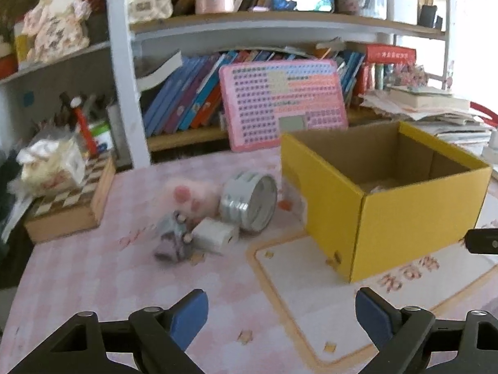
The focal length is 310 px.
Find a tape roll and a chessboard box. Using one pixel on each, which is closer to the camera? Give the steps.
Tape roll: at (248, 202), depth ~ 38.9 cm
Chessboard box: at (77, 209), depth ~ 42.9 cm
Comparison: 38.9 < 42.9
Closer to the camera: tape roll
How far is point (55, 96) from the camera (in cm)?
70.0
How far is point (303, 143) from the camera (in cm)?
46.9
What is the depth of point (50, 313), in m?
0.30
